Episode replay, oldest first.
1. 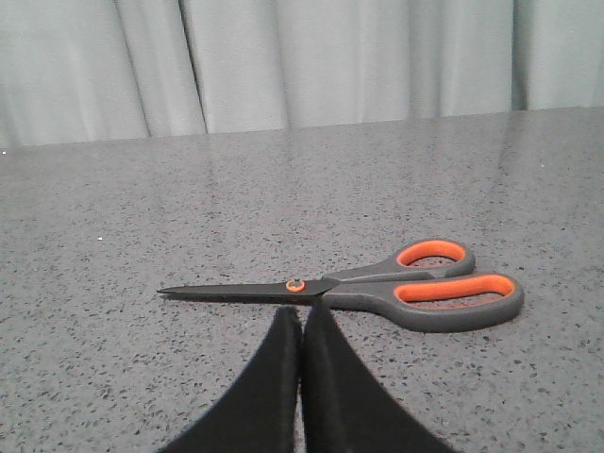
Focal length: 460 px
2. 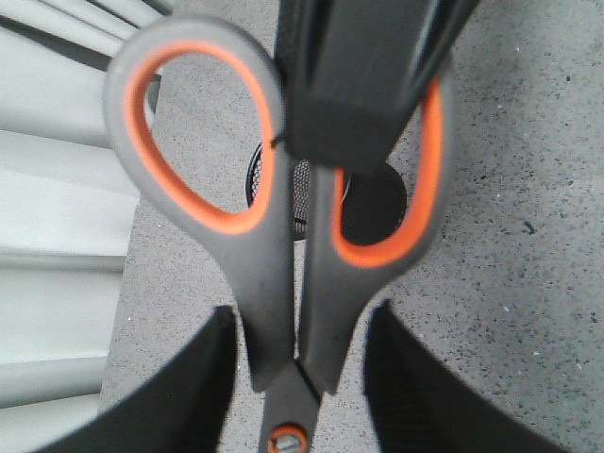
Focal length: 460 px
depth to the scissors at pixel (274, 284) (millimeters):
102
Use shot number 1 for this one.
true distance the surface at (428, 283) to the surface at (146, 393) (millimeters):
153
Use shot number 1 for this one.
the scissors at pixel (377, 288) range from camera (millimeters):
255
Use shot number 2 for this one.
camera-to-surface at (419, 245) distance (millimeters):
98
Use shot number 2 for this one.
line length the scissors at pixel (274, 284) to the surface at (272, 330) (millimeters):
12
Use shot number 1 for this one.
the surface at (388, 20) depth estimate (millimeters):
547
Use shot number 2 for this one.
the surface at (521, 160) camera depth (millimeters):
328
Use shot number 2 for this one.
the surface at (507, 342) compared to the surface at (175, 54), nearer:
surface at (175, 54)
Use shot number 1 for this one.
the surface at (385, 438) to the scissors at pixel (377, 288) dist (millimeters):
194
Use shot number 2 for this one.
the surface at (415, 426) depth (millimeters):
75
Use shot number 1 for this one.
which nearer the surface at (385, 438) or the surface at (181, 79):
surface at (385, 438)
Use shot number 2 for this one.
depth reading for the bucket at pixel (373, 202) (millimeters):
350
